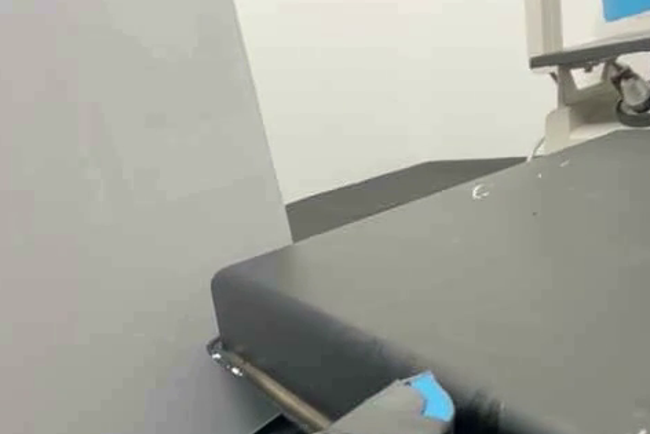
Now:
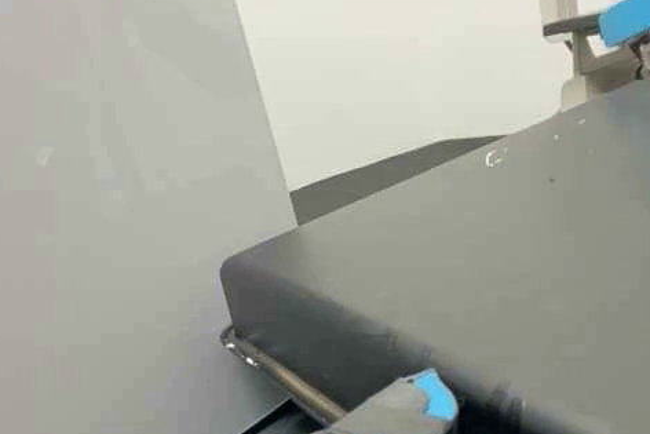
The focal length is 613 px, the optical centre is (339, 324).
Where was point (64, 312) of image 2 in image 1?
[58, 317]
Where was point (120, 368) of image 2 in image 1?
[111, 374]
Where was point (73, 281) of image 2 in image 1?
[69, 287]
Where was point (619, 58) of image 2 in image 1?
[600, 91]
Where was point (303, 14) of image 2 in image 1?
[297, 32]
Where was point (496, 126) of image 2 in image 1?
[481, 149]
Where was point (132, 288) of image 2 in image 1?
[126, 296]
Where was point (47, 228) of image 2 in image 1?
[46, 235]
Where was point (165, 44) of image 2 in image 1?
[169, 63]
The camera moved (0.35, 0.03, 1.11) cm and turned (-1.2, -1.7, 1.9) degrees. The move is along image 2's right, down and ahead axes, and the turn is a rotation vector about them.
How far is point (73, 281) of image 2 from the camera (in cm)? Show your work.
Same point in image 1: (69, 287)
Lens distortion: small
With the camera's turn undone = (69, 287) rotated by (1.2, 1.7, -1.9) degrees = (89, 283)
Shift in x = 89 - 73 = 16 px
Pixels from centre = 89 - 339 = -250 px
Depth = (focal length * move right - pixels from centre * move ahead) / shift = (613 * 0.35 - (-250) * 1.11) / 16 = (214.55 - (-277.5)) / 16 = 492.05 / 16 = 30.8 cm
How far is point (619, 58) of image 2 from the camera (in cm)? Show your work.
Same point in image 1: (600, 91)
Lens distortion: small
With the camera's turn undone = (600, 91) rotated by (1.2, 1.7, -1.9) degrees = (616, 64)
Shift in y = 64 - 58 = 6 px, too small to triangulate
Depth by eye ~ 65.5 cm
